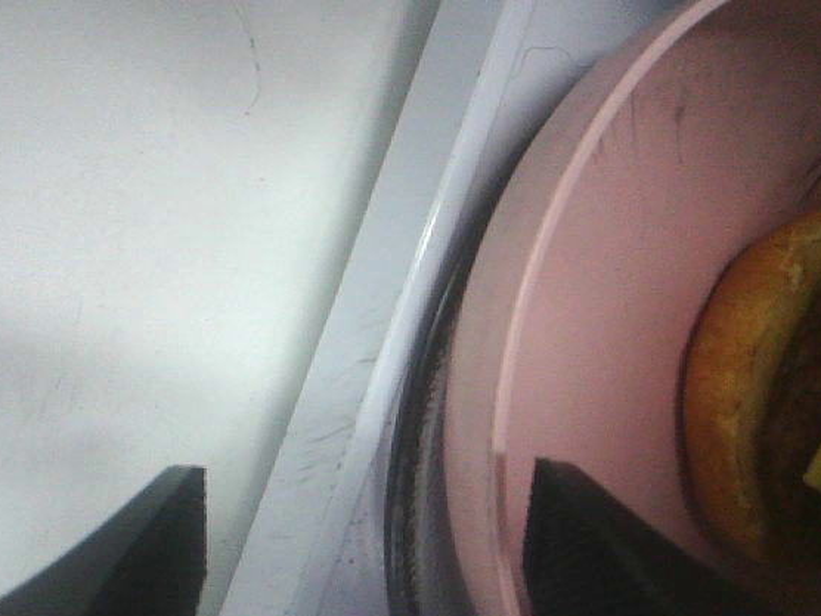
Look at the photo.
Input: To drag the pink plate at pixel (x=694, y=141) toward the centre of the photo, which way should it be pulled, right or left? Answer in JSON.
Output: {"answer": "left"}
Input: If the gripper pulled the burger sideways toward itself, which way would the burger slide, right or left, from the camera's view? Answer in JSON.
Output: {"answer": "left"}
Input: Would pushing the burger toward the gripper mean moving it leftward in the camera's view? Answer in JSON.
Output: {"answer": "yes"}
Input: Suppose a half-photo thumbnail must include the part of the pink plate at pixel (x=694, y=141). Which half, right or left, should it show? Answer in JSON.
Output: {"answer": "right"}
